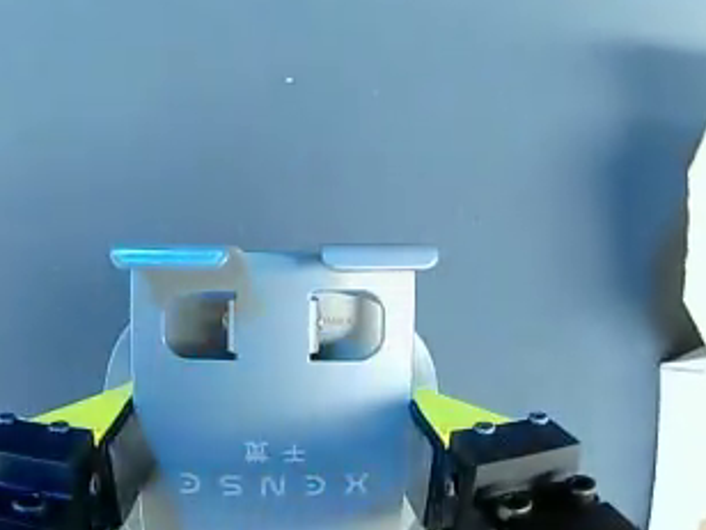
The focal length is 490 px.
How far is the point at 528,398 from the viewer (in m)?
0.221

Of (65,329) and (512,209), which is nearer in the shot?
(65,329)

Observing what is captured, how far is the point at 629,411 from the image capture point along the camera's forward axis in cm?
23.3

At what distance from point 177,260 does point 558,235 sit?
19.4cm

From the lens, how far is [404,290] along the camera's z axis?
0.102 meters

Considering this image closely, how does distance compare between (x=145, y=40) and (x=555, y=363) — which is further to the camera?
(x=555, y=363)

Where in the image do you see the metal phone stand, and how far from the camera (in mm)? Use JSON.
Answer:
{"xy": [267, 375], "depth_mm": 94}

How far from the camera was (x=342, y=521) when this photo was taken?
0.333ft

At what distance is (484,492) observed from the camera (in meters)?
0.072

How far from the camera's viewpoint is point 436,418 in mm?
93

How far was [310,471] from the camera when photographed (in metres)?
0.098

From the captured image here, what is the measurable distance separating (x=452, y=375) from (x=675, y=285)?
0.496ft

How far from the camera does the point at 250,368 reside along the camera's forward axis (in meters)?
0.093

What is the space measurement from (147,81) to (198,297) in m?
0.147

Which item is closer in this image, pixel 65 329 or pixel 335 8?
pixel 65 329

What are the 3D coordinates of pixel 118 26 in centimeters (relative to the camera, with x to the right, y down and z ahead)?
(-11.0, -11.4, 19.1)

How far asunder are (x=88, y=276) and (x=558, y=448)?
0.190 metres

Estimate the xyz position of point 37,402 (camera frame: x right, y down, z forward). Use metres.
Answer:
(-0.140, 0.068, 0.181)
